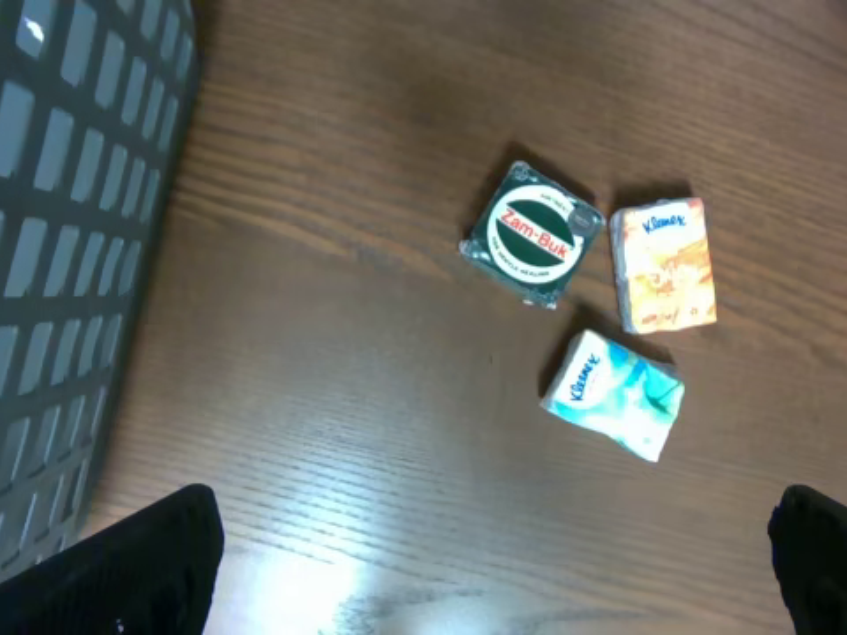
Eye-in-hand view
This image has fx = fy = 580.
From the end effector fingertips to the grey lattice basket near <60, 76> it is 19.2 centimetres.
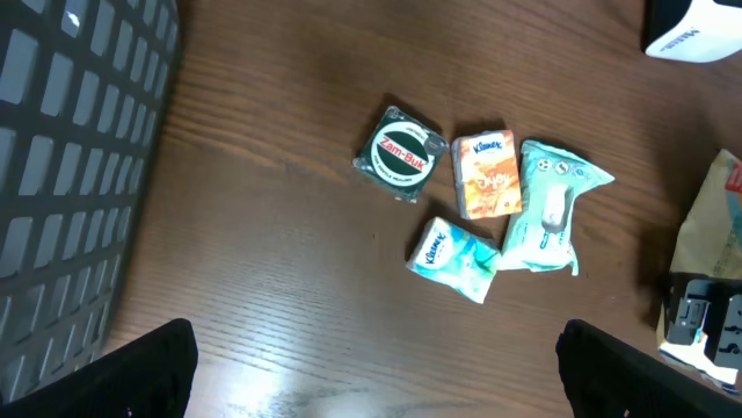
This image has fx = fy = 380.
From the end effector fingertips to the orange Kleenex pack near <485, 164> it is 26.3 centimetres.
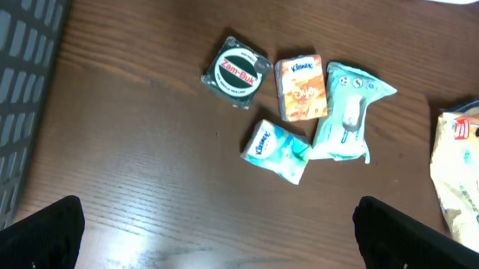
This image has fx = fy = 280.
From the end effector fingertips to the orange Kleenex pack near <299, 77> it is 26.4 centimetres.
